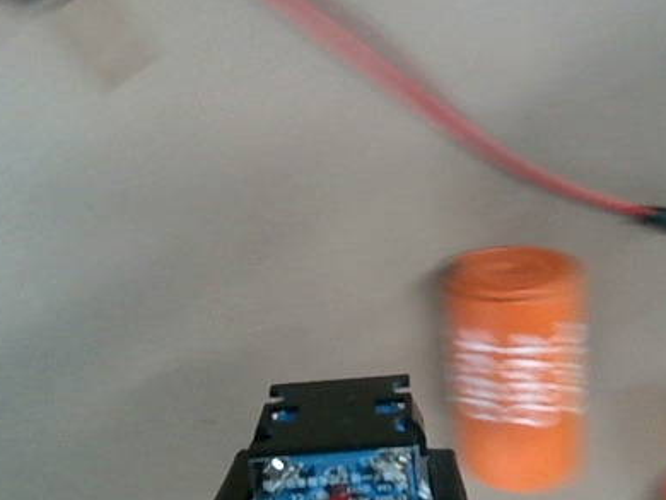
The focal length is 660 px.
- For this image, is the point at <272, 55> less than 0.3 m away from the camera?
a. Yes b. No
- a
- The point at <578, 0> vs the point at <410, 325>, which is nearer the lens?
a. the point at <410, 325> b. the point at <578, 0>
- b
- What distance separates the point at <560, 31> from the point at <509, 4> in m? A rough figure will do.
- 0.02 m
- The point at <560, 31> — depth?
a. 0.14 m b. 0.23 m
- b
